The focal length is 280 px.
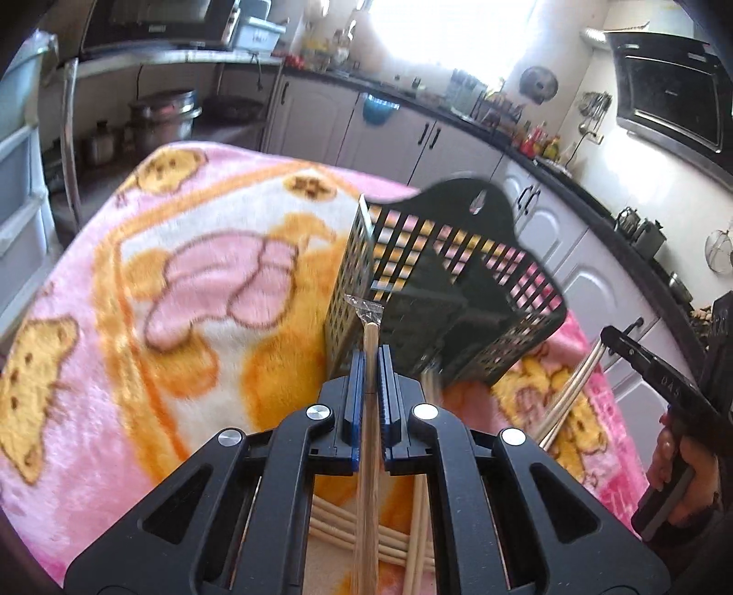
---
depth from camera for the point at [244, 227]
31.7 centimeters
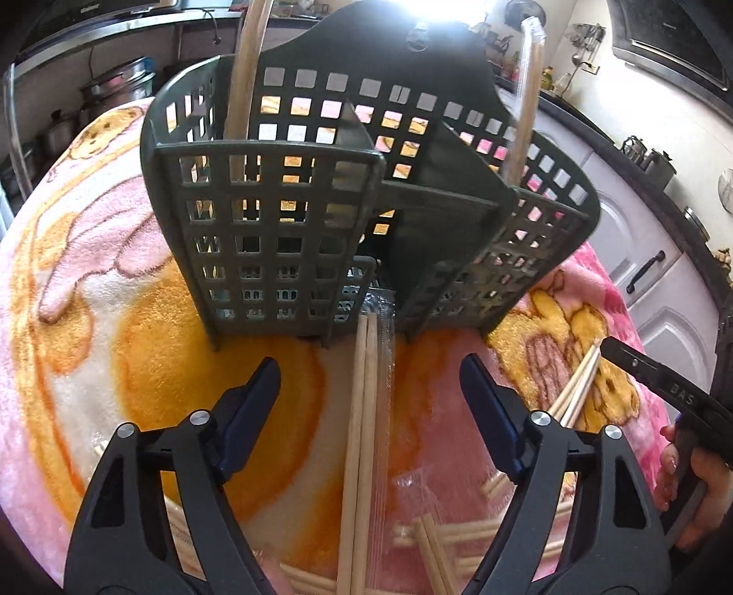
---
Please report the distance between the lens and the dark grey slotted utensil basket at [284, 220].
8.2 centimeters
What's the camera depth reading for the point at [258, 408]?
9.0 centimeters
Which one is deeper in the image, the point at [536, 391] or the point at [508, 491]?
the point at [536, 391]
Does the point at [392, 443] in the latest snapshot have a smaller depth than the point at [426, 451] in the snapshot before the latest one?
no
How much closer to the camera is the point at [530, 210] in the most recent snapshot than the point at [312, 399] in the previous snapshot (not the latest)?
10.9 centimeters
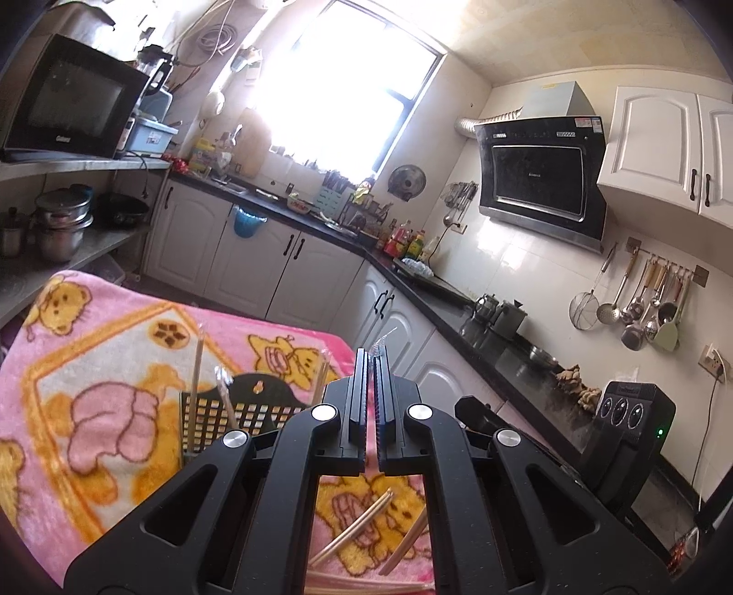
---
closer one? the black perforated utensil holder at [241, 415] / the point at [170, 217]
the black perforated utensil holder at [241, 415]
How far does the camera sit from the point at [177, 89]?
108.4 centimeters
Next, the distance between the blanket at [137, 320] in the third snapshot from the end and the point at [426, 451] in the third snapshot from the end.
24.5 centimeters
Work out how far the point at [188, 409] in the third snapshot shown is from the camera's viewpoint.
23.4 centimeters
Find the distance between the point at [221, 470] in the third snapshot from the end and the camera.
5.2 centimeters
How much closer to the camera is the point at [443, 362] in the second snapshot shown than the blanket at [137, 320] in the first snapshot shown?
2.6 centimeters
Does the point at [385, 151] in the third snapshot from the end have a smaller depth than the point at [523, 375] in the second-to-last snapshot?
no
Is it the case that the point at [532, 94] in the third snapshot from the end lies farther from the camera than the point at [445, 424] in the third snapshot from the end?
yes
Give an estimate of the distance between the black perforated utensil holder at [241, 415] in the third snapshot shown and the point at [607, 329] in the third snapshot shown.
124.0 centimeters
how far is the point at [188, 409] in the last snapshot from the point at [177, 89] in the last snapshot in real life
186.5 centimeters
